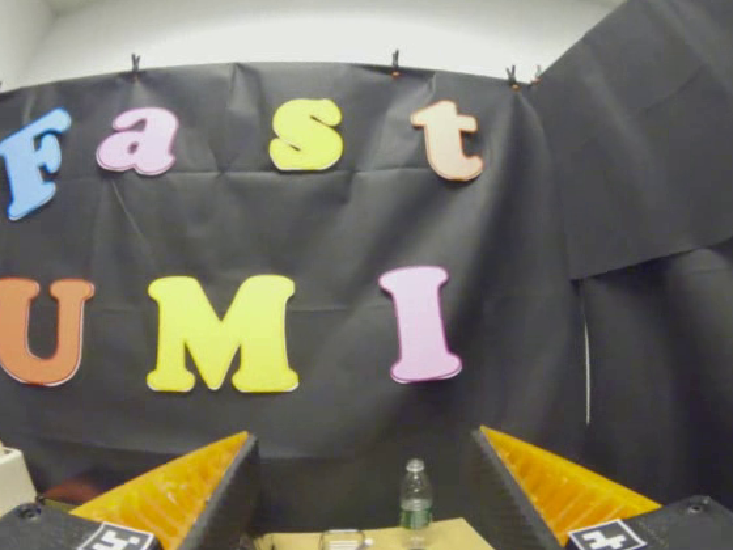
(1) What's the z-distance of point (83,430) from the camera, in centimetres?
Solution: Approximately 78.2 cm
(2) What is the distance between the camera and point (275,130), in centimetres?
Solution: Approximately 107.0 cm
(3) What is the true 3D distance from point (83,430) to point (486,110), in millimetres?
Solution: Approximately 1515 mm
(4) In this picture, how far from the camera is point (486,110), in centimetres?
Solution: Approximately 118.1 cm
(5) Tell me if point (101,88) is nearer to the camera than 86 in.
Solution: Yes
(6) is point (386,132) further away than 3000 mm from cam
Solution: No
